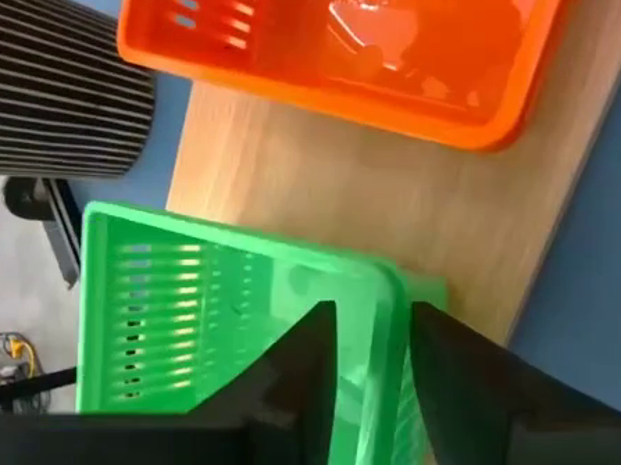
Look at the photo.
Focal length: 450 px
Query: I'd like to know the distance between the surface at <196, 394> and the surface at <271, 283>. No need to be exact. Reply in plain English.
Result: About 8 centimeters apart.
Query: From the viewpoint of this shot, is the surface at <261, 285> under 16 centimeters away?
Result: No.
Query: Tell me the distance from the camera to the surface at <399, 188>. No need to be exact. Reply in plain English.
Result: It's 18 centimeters away.
